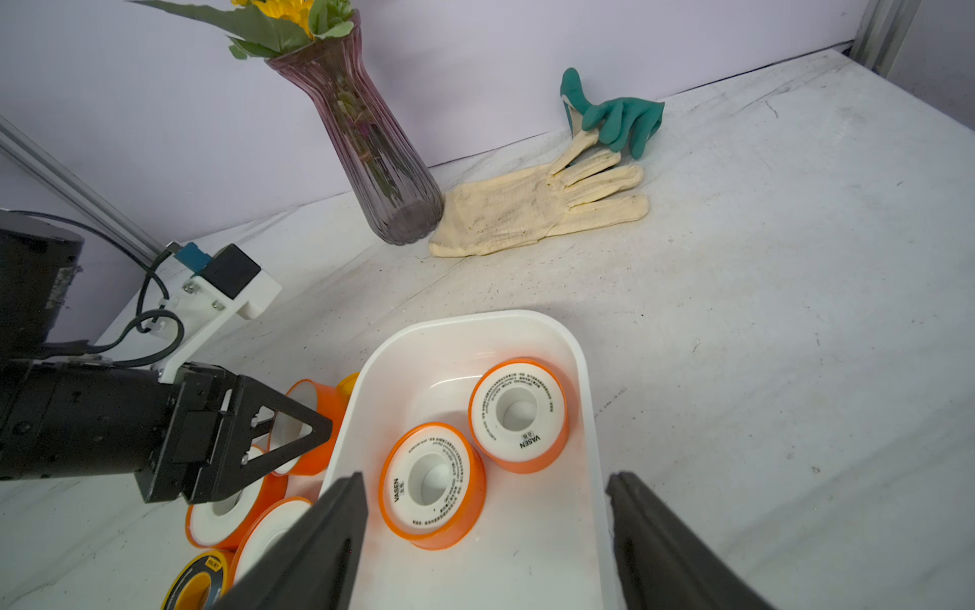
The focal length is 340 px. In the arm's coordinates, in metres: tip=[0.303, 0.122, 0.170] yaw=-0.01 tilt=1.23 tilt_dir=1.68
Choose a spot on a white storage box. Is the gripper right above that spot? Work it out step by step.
White storage box: at (533, 557)
Where the gripper would land: (564, 572)
Error right in the picture ≈ -0.017 m
Error up in the picture ≈ 0.007 m
Picture right, in the arm's axes = (cos(yaw), sin(yaw)) = (cos(-0.01), sin(-0.01)) = (1.000, -0.010)
Picture up, in the arm's axes = (-sin(yaw), cos(yaw)) = (0.010, 1.000)
Move = error right × picture right + error up × picture up = -0.017 × (1.000, -0.010) + 0.007 × (0.010, 1.000) = (-0.017, 0.007) m
Target = tip + move = (0.303, 0.122) + (-0.017, 0.007) = (0.286, 0.129) m
Distance to move = √((-0.017)² + 0.007²) = 0.018 m
Lined up (within 0.02 m)? 0.018 < 0.02, so yes
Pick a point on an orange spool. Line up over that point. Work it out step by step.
Orange spool: at (431, 479)
Where the gripper would land: (564, 572)
Error right in the picture ≈ -0.085 m
Error up in the picture ≈ 0.051 m
Picture right, in the arm's axes = (cos(yaw), sin(yaw)) = (cos(-0.01), sin(-0.01)) = (1.000, -0.010)
Picture up, in the arm's axes = (-sin(yaw), cos(yaw)) = (0.010, 1.000)
Move = error right × picture right + error up × picture up = -0.085 × (1.000, -0.010) + 0.051 × (0.010, 1.000) = (-0.084, 0.052) m
Target = tip + move = (0.303, 0.122) + (-0.084, 0.052) = (0.219, 0.174) m
Distance to move = √((-0.084)² + 0.052²) = 0.099 m
Lined up to begin with (within 0.02 m)? 0.099 ≥ 0.02, so no
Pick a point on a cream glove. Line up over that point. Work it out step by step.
Cream glove: at (523, 206)
Where the gripper would land: (564, 572)
Error right in the picture ≈ 0.006 m (as if seen from straight overhead; perspective puts the point's pixel left of the landing spot)
Error up in the picture ≈ 0.324 m
Picture right, in the arm's axes = (cos(yaw), sin(yaw)) = (cos(-0.01), sin(-0.01)) = (1.000, -0.010)
Picture up, in the arm's axes = (-sin(yaw), cos(yaw)) = (0.010, 1.000)
Move = error right × picture right + error up × picture up = 0.006 × (1.000, -0.010) + 0.324 × (0.010, 1.000) = (0.009, 0.324) m
Target = tip + move = (0.303, 0.122) + (0.009, 0.324) = (0.312, 0.446) m
Distance to move = √(0.009² + 0.324²) = 0.324 m
Lined up to begin with (within 0.02 m)? 0.324 ≥ 0.02, so no
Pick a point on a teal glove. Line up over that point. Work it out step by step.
Teal glove: at (635, 117)
Where the gripper would land: (564, 572)
Error right in the picture ≈ 0.146 m
Error up in the picture ≈ 0.375 m
Picture right, in the arm's axes = (cos(yaw), sin(yaw)) = (cos(-0.01), sin(-0.01)) = (1.000, -0.010)
Picture up, in the arm's axes = (-sin(yaw), cos(yaw)) = (0.010, 1.000)
Move = error right × picture right + error up × picture up = 0.146 × (1.000, -0.010) + 0.375 × (0.010, 1.000) = (0.150, 0.374) m
Target = tip + move = (0.303, 0.122) + (0.150, 0.374) = (0.453, 0.496) m
Distance to move = √(0.150² + 0.374²) = 0.403 m
Lined up to begin with (within 0.02 m)? 0.403 ≥ 0.02, so no
